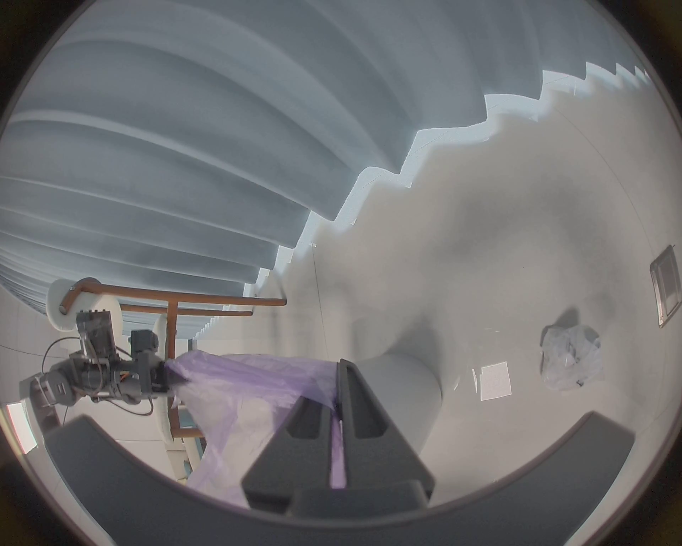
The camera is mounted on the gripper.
I'd like to know which is nearer the camera: the surface at (x=266, y=143) or the surface at (x=325, y=150). the surface at (x=266, y=143)
I'd like to know which is nearer the camera: the surface at (x=355, y=194) or the surface at (x=483, y=205). the surface at (x=483, y=205)
I'd like to know which is nearer the camera: the surface at (x=195, y=286) or the surface at (x=404, y=355). the surface at (x=404, y=355)
the depth at the surface at (x=461, y=131), in meters? 0.30 m
Distance of the surface at (x=404, y=355) relative to the surface at (x=195, y=286), in meters? 0.91 m
What's the distance between the surface at (x=483, y=205) and the surface at (x=325, y=150), in meters? 0.35 m
